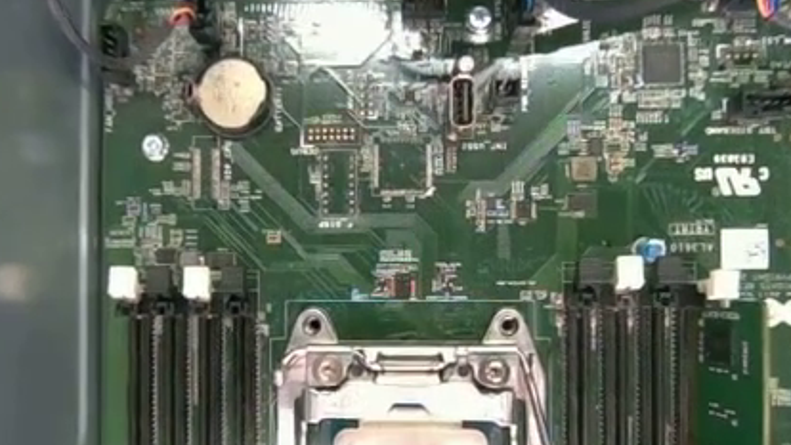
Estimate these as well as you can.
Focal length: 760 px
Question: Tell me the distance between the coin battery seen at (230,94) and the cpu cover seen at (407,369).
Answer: ~3.6 inches

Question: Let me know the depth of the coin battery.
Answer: Maybe 8.4 inches.

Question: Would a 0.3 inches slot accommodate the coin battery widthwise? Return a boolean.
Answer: false

